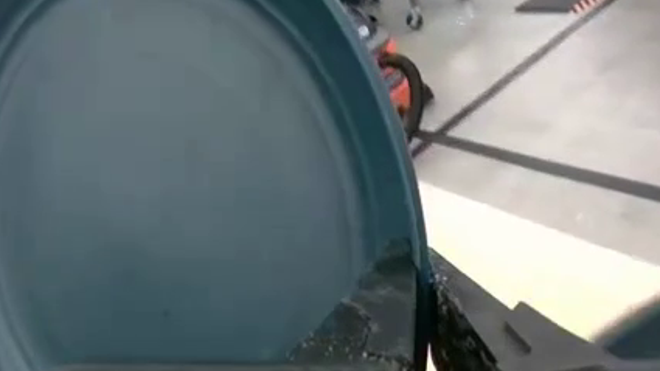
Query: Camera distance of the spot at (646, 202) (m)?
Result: 1.481 meters.
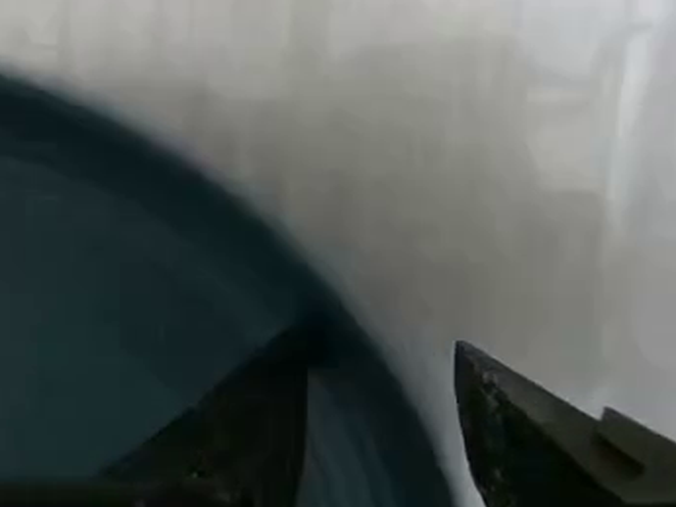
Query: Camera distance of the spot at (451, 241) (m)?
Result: 0.125 meters.
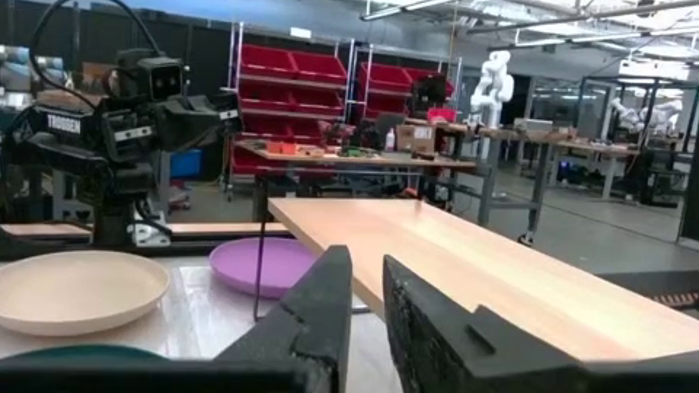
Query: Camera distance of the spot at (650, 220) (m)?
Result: 5.325 meters.
